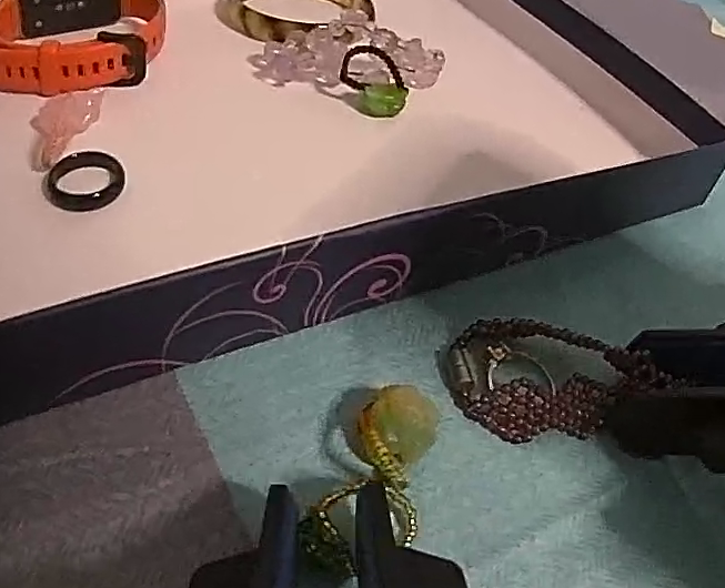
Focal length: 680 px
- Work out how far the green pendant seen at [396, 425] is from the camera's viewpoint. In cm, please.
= 13.7
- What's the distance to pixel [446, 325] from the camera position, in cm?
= 17.0
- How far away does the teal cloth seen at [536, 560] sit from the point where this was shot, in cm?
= 13.1
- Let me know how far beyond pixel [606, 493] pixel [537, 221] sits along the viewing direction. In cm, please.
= 3.2
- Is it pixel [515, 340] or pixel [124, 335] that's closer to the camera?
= pixel [124, 335]
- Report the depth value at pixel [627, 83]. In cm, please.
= 25.2
